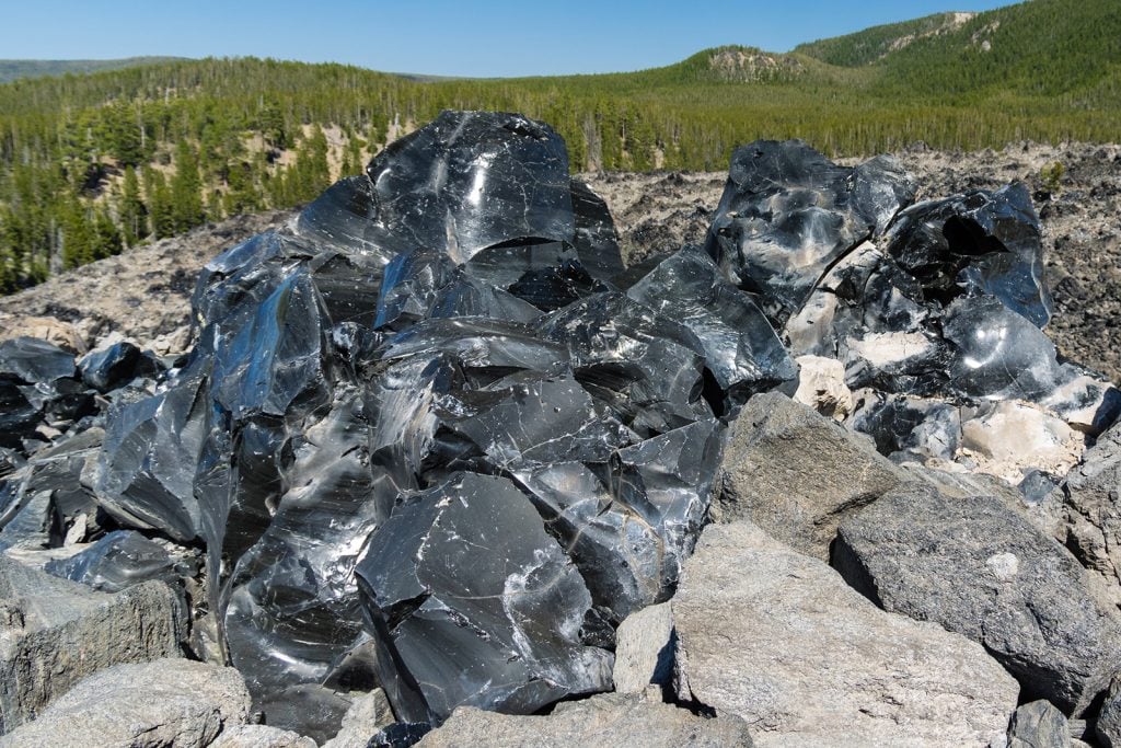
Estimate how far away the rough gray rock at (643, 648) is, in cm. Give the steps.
Opposite edges: (643, 608), (643, 692)
Actual size ≈ 30.8 cm
Size in pixels = 692 - 608 = 84 px
Focal length ≈ 860 px
Distance = focal length · actual size / size in pixels = 860 · 30.8 / 84 = 315.3 cm
